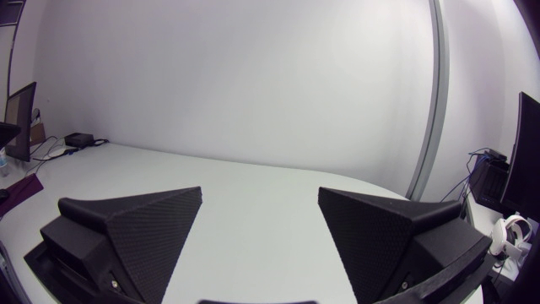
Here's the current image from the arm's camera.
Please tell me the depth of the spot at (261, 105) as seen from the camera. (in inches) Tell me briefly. It's roughly 30.1 in from the lens.
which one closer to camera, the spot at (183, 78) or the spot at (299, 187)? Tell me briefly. Pretty sure it's the spot at (299, 187).
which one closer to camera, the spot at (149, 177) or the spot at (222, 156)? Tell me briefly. Closer: the spot at (149, 177)
